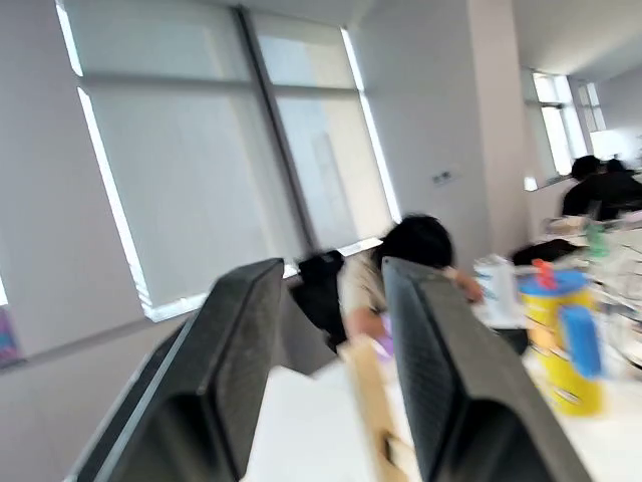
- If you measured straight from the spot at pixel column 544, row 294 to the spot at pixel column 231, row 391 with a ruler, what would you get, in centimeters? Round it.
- roughly 50 centimeters
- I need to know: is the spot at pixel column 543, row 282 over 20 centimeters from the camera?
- yes
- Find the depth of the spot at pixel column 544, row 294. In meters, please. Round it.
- roughly 0.43 meters
